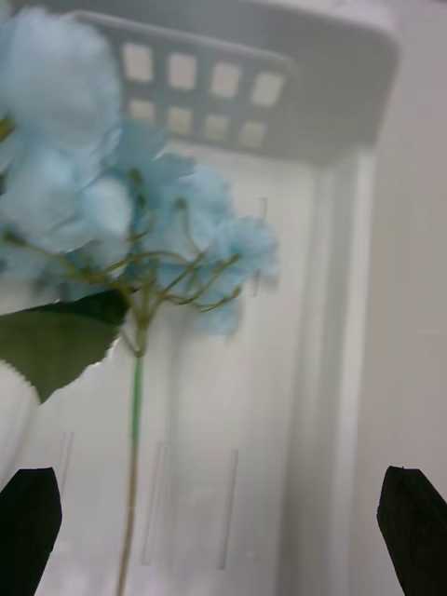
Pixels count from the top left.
<question>Is the blue flower seen at (122, 224) set back farther from the camera than point (88, 440)?</question>
<answer>No</answer>
<question>Compute the depth of point (169, 300) in camera coordinates.</question>
<answer>That's 0.236 m.</answer>
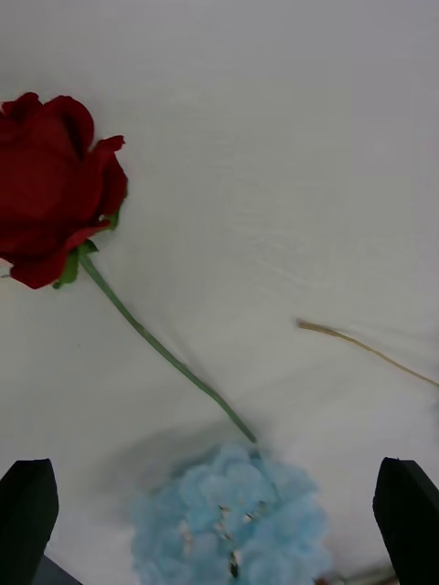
<question>Is the red flower seen at (55, 206) set back farther from the camera than point (291, 256)?</question>
<answer>No</answer>
<question>Compute the depth of point (169, 271) in camera coordinates.</question>
<answer>That's 0.237 m.</answer>
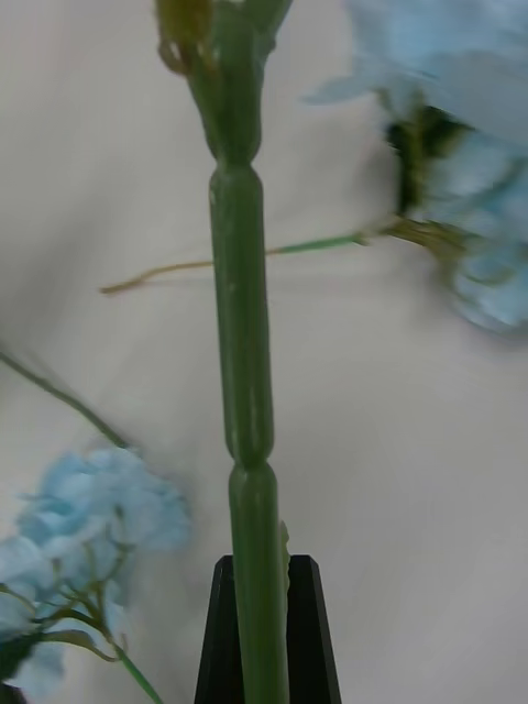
<question>Is point (425, 287) set back farther from the camera than point (216, 463)?</question>
<answer>No</answer>
<question>Compute the depth of point (154, 648) in camera coordinates.</question>
<answer>That's 0.292 m.</answer>
